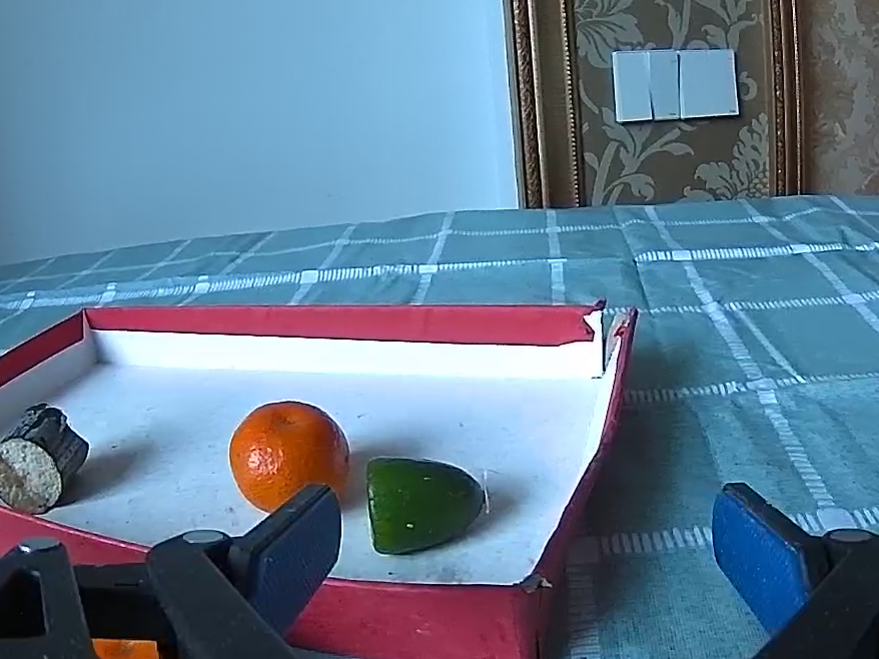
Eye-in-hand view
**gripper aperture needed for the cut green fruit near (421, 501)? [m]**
0.039 m.

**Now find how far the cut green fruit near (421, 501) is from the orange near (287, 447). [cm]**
5.4 cm.

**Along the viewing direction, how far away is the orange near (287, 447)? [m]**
0.249 m.

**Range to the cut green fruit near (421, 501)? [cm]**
23.2 cm.

